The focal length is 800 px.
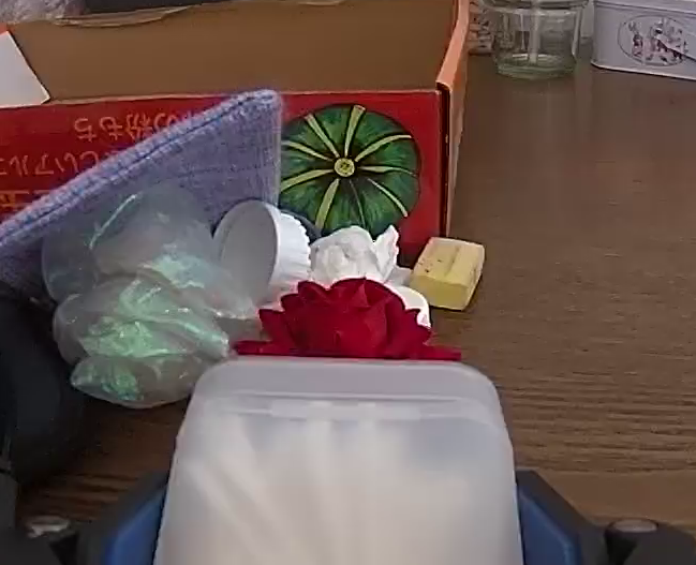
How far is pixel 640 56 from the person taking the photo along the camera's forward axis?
1.844ft

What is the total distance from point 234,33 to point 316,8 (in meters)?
0.059

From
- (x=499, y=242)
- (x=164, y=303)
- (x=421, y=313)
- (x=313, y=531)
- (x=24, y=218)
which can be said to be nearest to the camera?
(x=313, y=531)

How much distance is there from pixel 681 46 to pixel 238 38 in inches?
12.79

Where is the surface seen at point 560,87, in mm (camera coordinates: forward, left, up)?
(531, -148, 136)

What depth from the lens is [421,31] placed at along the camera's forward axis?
0.486m

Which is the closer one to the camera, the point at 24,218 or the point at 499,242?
the point at 24,218

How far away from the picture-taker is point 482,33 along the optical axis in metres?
0.614

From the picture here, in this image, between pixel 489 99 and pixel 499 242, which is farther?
pixel 489 99

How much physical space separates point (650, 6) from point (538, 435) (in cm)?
44.0

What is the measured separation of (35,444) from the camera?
19.9 cm

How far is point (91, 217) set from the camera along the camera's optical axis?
0.675ft

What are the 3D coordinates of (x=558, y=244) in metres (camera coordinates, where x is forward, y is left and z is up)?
(0.326, -0.088, 0.016)

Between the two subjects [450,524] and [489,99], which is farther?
[489,99]

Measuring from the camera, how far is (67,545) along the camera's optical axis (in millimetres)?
94

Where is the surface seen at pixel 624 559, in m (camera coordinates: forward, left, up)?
(0.090, -0.034, -0.034)

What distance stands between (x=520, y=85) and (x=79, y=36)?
0.311 meters

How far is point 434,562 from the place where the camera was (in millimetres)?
112

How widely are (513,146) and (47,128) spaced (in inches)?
9.78

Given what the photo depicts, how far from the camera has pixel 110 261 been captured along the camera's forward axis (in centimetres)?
21.8

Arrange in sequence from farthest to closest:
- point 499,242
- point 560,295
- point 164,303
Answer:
point 499,242, point 560,295, point 164,303

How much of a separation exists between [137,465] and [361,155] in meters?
0.141

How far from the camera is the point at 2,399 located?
203mm
